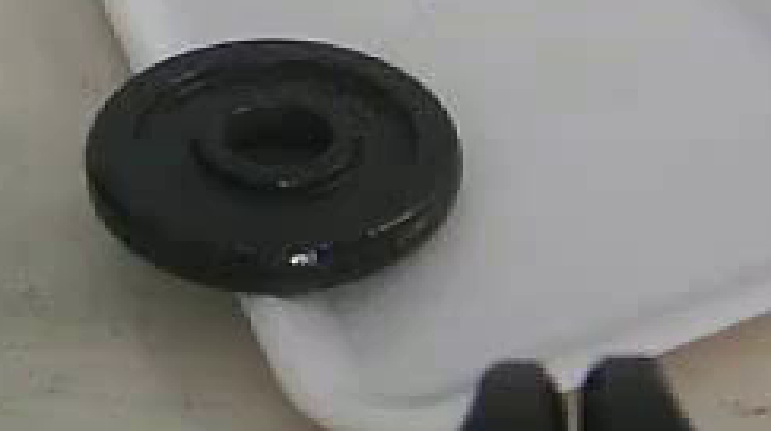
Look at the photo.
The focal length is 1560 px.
If you push the tray @ (652, 33) toward the centre of the photo, on which side of it are you, left or right? right
Sharing only one half of the picture, left or right, which half would mostly leave out the tray @ (652, 33)? left
